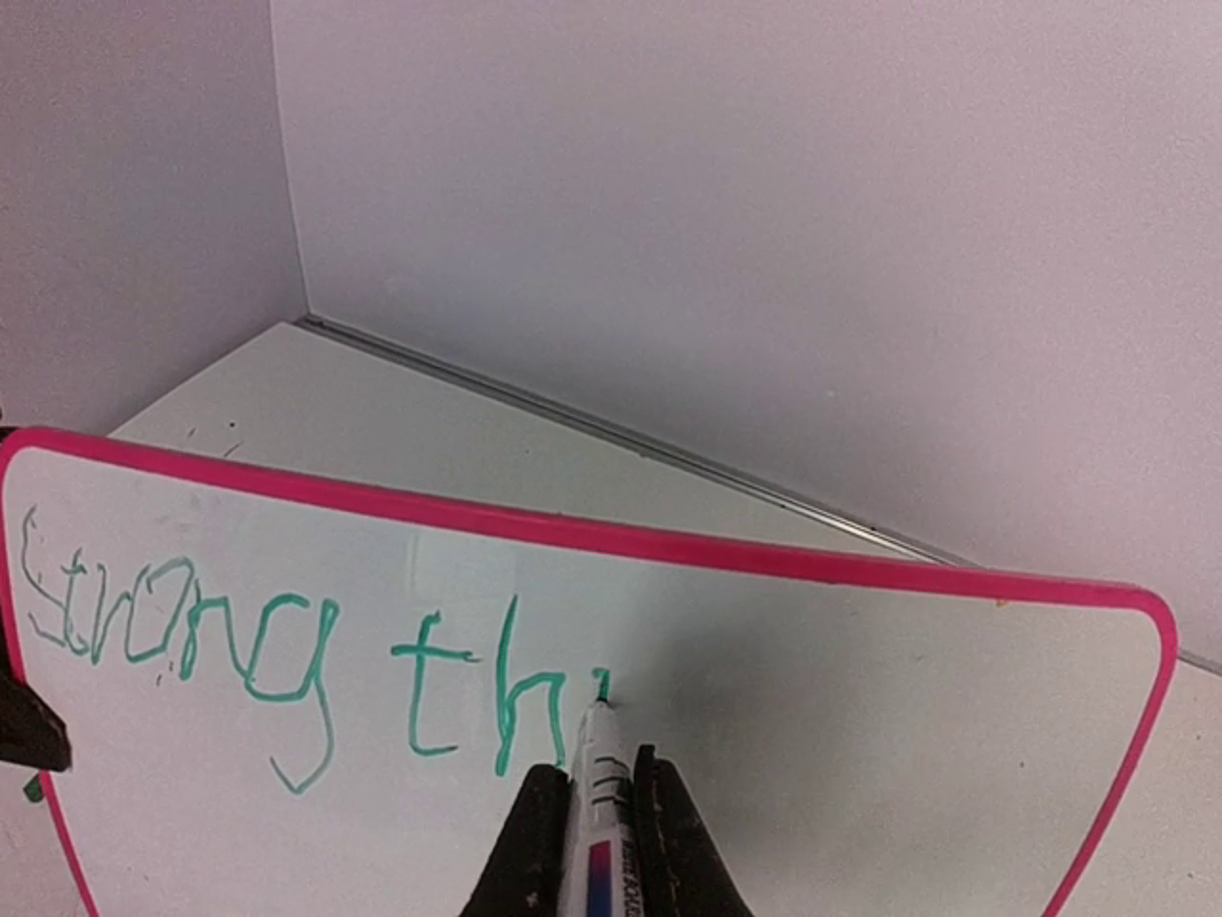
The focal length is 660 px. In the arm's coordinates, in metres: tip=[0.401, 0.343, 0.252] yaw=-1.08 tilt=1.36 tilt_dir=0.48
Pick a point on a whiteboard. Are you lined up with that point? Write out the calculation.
Whiteboard: pixel (888, 730)
Spot straight below the gripper: (611, 790)
Offset right in the image ≈ 0.067 m
Offset up in the image ≈ 0.023 m
Image right, in the arm's axes = (cos(yaw), sin(yaw)) = (cos(-1.08), sin(-1.08)) = (0.471, -0.882)
Image up, in the arm's axes = (-sin(yaw), cos(yaw)) = (0.882, 0.471)
Move = offset right × image right + offset up × image up = 0.067 × (0.471, -0.882) + 0.023 × (0.882, 0.471) = (0.052, -0.048) m
Target = tip + move = (0.401, 0.343) + (0.052, -0.048) = (0.453, 0.295) m
Distance to move = √(0.052² + (-0.048)²) = 0.071 m
Lined up (within 0.02 m)? 0.071 ≥ 0.02, so no
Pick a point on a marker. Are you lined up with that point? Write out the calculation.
Marker: pixel (600, 883)
Spot straight below the gripper: (611, 790)
Offset right in the image ≈ -0.003 m
Offset up in the image ≈ -0.022 m
Image right, in the arm's axes = (cos(yaw), sin(yaw)) = (cos(-1.08), sin(-1.08)) = (0.471, -0.882)
Image up, in the arm's axes = (-sin(yaw), cos(yaw)) = (0.882, 0.471)
Move = offset right × image right + offset up × image up = -0.003 × (0.471, -0.882) + (-0.022) × (0.882, 0.471) = (-0.021, -0.008) m
Target = tip + move = (0.401, 0.343) + (-0.021, -0.008) = (0.380, 0.335) m
Distance to move = √((-0.021)² + (-0.008)²) = 0.022 m
Lined up (within 0.02 m)? 0.022 ≥ 0.02, so no
